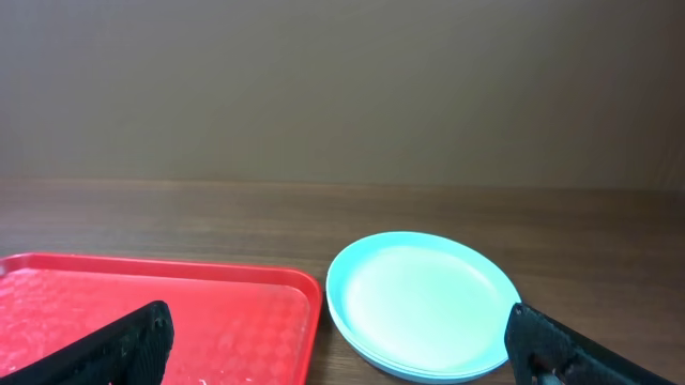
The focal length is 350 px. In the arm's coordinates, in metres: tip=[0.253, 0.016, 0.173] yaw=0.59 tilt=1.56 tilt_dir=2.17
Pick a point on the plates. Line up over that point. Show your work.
Plates: at (417, 305)
Where the gripper would land: below the picture
Gap right in the picture ≈ 0.074 m
Gap up in the picture ≈ 0.197 m
Picture right, in the arm's axes = (cos(yaw), sin(yaw)) = (cos(0.59), sin(0.59)) = (0.831, 0.556)
Picture up, in the arm's axes = (-sin(yaw), cos(yaw)) = (-0.556, 0.831)
Move = gap right · picture right + gap up · picture up = 0.074 · (0.831, 0.556) + 0.197 · (-0.556, 0.831) = (-0.048, 0.205) m
New position = tip + move = (0.253, 0.016) + (-0.048, 0.205) = (0.205, 0.221) m
Distance to move = √((-0.048)² + 0.205²) = 0.211 m
Already lined up (within 0.02 m)? 0.211 ≥ 0.02, so no
